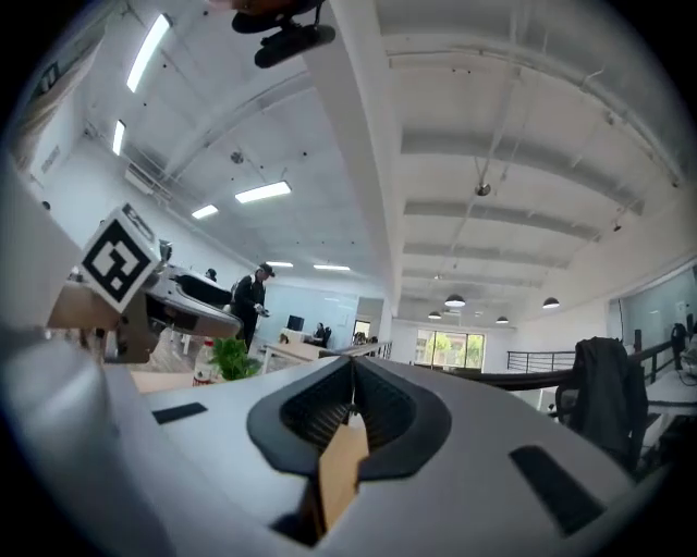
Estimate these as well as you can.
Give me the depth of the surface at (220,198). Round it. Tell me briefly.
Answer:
Roughly 3.9 m.
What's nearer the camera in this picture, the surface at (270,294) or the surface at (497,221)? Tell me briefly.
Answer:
Should be the surface at (497,221).
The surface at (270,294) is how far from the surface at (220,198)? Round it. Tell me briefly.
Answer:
It comes to 4.6 m.
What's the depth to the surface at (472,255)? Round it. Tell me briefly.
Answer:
4.2 m, roughly.
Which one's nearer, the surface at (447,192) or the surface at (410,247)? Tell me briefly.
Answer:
Going with the surface at (447,192).
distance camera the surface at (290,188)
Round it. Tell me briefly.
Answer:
About 2.3 m.
